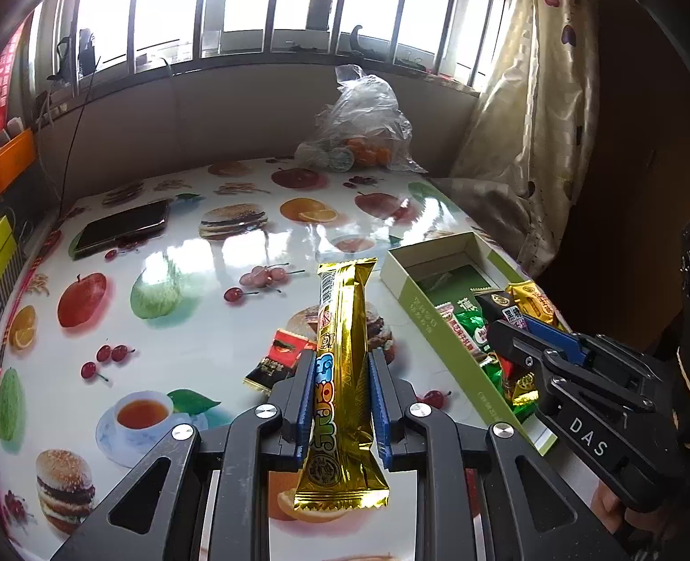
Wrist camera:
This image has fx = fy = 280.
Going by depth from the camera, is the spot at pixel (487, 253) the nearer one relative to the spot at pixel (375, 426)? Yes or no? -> no
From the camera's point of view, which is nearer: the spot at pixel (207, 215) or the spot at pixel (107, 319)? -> spot at pixel (107, 319)
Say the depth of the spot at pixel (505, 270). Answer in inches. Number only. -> 12
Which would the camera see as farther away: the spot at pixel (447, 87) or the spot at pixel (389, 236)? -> spot at pixel (447, 87)
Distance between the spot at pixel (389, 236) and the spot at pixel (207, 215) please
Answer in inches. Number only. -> 10
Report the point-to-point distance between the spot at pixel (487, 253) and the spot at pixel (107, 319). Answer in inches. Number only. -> 18
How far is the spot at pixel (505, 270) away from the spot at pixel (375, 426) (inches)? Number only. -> 12
